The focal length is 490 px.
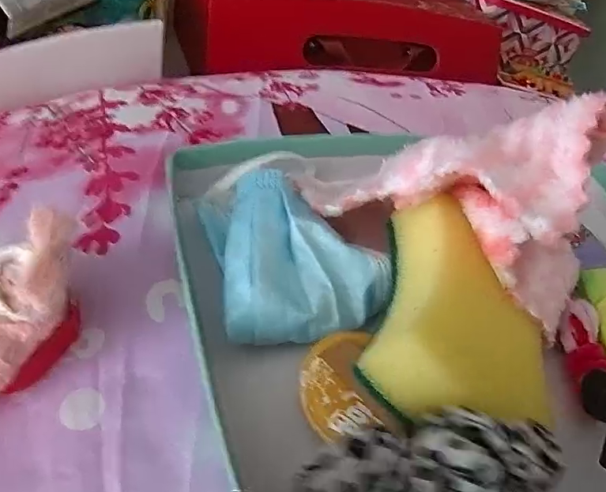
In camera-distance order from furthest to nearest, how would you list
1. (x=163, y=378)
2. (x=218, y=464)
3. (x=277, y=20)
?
1. (x=277, y=20)
2. (x=163, y=378)
3. (x=218, y=464)

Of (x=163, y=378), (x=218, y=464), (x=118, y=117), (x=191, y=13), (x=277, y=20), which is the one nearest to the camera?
(x=218, y=464)

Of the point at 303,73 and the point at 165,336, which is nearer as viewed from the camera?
the point at 165,336

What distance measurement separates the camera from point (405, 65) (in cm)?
49.1

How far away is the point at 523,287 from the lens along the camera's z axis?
17.8cm

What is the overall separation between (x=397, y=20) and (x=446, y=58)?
0.247 ft

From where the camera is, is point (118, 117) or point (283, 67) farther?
point (283, 67)

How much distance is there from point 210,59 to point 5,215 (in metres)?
0.248

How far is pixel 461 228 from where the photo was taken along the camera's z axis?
18.4 cm

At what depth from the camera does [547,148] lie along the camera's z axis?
0.519 ft

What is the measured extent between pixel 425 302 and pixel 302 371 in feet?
0.172

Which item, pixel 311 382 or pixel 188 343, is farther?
pixel 188 343

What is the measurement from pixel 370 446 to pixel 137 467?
0.283ft

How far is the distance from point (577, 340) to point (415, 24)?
15.55 inches

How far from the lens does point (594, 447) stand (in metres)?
0.175

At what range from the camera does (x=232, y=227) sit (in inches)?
7.90

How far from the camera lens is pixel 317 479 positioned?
0.395 ft

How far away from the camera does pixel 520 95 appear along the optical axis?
1.433 feet

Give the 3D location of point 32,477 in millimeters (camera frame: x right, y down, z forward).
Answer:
(-102, 75, 143)

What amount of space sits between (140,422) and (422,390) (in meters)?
0.103

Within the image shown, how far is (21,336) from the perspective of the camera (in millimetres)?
155

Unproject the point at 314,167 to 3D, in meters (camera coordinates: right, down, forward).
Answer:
(0.006, -0.044, 0.266)

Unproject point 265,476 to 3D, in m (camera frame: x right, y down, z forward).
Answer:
(-0.015, 0.079, 0.154)
